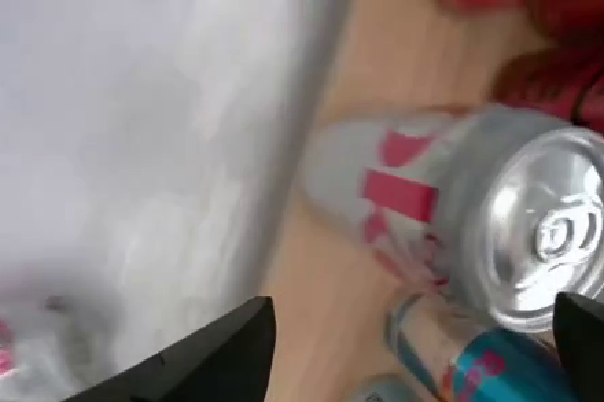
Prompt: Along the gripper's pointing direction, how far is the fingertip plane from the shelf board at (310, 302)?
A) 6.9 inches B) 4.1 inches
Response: B

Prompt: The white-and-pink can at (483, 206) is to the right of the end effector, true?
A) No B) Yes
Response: B

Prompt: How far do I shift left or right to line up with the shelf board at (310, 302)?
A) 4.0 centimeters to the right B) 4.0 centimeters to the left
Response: B

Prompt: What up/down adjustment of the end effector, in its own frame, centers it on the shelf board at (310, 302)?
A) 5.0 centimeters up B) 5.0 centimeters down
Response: B

